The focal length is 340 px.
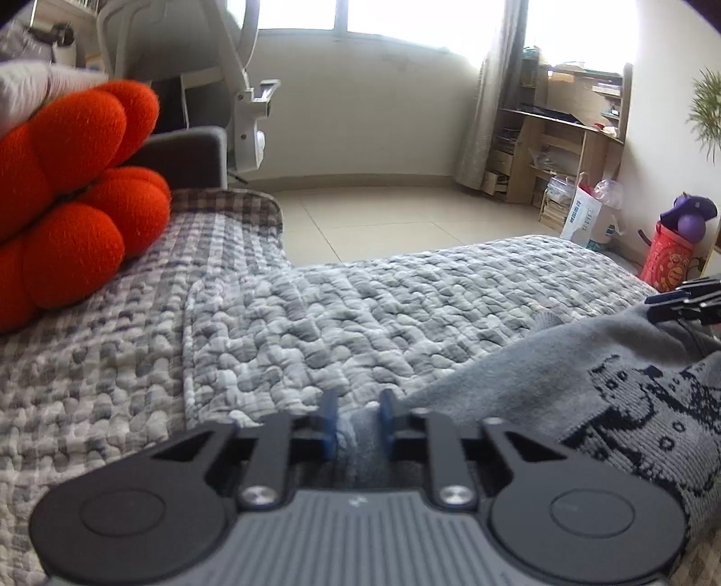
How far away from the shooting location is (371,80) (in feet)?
5.705

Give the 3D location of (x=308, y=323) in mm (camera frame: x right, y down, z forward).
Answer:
(-34, 4, 233)

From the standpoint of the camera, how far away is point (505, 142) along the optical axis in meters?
2.011

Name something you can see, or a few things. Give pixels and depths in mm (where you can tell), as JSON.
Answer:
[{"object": "wooden shelf", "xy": [563, 135], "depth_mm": 1734}, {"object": "red bag", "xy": [671, 261]}, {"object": "orange lobed cushion", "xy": [67, 203]}, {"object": "grey knitted sweater", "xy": [631, 405], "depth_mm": 136}, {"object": "quilted grey-white sofa cover", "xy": [360, 315], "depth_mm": 248}]

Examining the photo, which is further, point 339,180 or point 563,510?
point 339,180

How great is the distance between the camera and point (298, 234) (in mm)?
1403

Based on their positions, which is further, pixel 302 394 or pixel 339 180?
pixel 339 180

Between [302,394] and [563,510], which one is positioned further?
[302,394]

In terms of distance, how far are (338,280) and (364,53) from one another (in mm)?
2093

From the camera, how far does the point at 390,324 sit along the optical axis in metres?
0.246

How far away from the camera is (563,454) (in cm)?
6.8

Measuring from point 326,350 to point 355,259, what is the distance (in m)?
1.053

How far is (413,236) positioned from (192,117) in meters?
1.041

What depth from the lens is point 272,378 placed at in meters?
0.194

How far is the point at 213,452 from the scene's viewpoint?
0.071m

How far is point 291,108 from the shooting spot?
1705 millimetres

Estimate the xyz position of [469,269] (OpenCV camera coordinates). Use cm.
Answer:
(11.5, -5.0, 33.2)

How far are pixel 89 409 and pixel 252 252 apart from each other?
32.5cm
